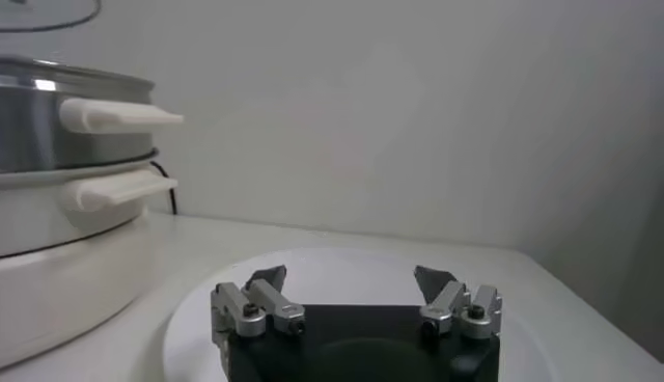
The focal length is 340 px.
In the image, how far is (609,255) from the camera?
58.1 cm

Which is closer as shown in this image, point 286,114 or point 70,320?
point 70,320

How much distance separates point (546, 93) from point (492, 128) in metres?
0.095

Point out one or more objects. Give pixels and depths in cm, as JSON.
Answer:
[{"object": "steamer", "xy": [52, 115], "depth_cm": 23.7}, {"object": "bare white plate", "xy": [518, 351], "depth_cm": 28.8}]

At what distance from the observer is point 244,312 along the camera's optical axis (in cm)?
14.5

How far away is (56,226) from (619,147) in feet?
2.399

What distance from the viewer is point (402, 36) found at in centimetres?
53.2

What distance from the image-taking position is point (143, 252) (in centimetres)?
34.3

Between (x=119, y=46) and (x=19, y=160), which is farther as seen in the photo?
(x=119, y=46)

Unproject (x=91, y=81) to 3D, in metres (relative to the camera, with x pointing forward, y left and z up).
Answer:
(0.257, 0.187, 0.085)

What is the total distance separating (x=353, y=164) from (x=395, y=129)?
9.2 centimetres

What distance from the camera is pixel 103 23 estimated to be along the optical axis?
1.896 ft

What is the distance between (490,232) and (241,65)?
1.681 feet

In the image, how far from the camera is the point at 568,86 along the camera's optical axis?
0.527m

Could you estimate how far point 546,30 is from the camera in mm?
511

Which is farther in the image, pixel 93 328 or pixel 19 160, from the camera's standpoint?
pixel 93 328

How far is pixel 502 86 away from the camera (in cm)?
53.5

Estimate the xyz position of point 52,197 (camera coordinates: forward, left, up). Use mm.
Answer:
(246, 207, -4)
